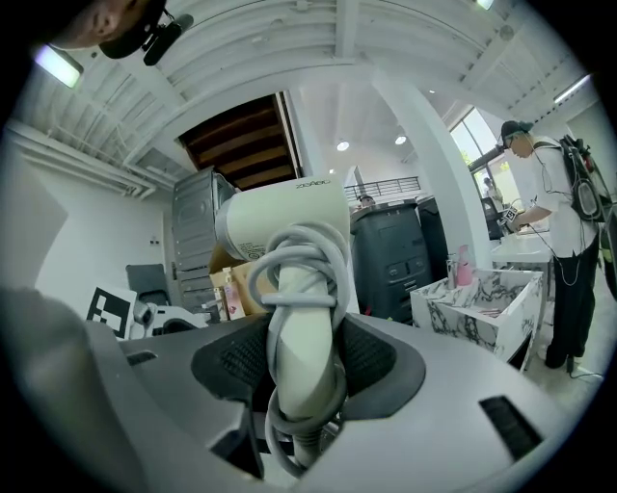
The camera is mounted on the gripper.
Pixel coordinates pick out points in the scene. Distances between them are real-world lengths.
The straight-line distance between the spot at pixel (223, 156) and the spot at pixel (222, 290) is one hundred seventy-four centimetres.
In camera coordinates, the spot at pixel (223, 156) has a depth of one hundred fifty-four centimetres.
From where the picture was taken, the spot at pixel (222, 290) is about sixty-four centimetres away.
In the real scene, the spot at pixel (255, 119) and the spot at pixel (336, 155) are separated by four hundred eight centimetres, point to point.
